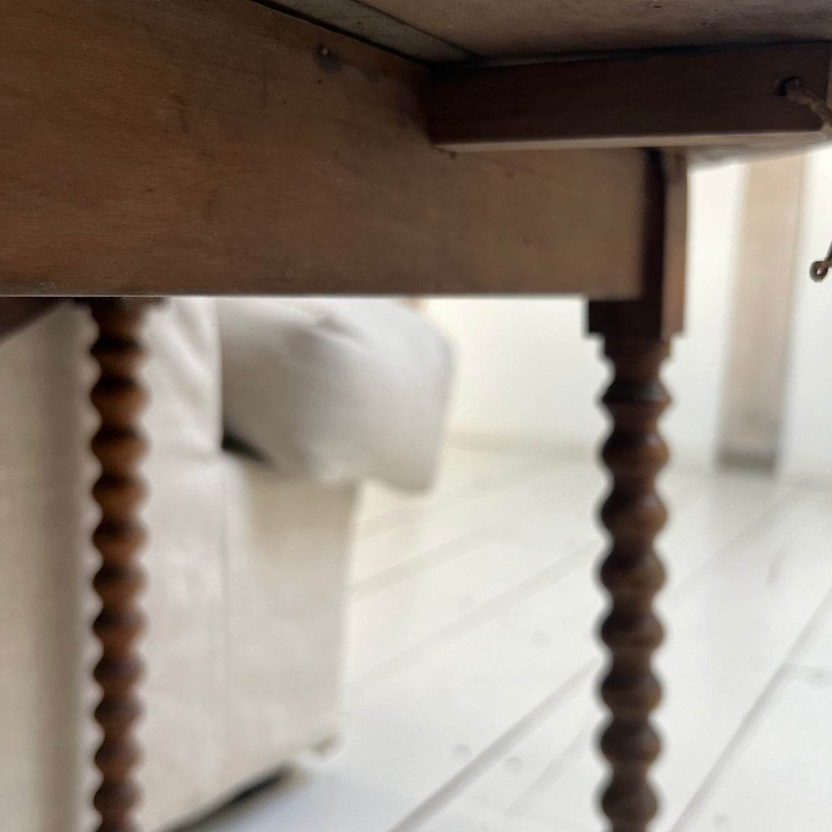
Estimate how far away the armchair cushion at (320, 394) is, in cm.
93.2
